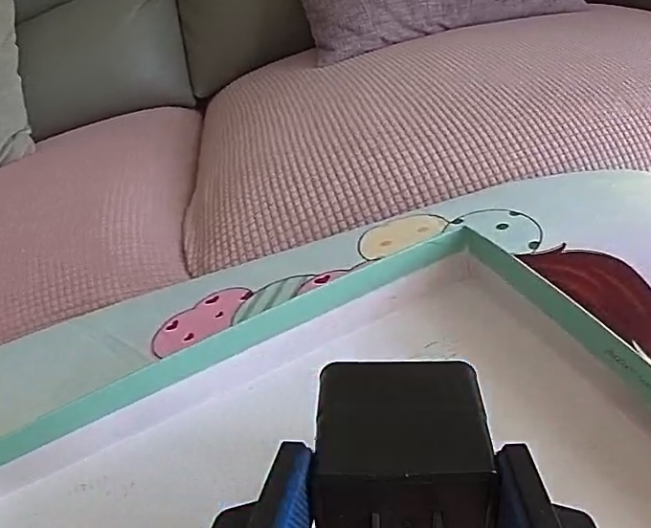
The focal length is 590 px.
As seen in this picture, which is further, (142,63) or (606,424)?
(142,63)

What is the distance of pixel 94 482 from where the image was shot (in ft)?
0.794

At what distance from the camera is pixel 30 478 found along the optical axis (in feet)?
0.813

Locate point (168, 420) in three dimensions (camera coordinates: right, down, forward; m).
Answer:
(-0.074, 0.072, 0.263)

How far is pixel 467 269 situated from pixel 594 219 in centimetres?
9.4

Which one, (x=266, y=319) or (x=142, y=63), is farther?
(x=142, y=63)

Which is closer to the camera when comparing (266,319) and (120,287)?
(266,319)

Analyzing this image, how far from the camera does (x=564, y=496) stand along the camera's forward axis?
0.596ft

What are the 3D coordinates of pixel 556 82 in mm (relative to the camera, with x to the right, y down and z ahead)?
(217, -178, 516)

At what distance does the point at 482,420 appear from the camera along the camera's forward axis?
0.113 metres

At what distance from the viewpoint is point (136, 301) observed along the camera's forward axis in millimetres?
367

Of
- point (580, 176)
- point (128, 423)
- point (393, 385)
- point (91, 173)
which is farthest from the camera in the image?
point (91, 173)

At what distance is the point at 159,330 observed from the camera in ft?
1.085

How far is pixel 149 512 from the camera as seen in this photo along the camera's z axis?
0.731ft

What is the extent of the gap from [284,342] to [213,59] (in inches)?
28.38

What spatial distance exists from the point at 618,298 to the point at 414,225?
141mm

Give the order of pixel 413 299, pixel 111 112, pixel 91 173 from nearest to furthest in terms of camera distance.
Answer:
pixel 413 299, pixel 91 173, pixel 111 112

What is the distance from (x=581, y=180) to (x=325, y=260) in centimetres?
18.2

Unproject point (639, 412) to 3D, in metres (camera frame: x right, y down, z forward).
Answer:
(0.117, 0.055, 0.194)

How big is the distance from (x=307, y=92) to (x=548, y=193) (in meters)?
0.356

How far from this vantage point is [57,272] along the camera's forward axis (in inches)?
17.85

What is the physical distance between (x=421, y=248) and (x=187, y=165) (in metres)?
0.458

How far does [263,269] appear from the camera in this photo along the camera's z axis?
358mm
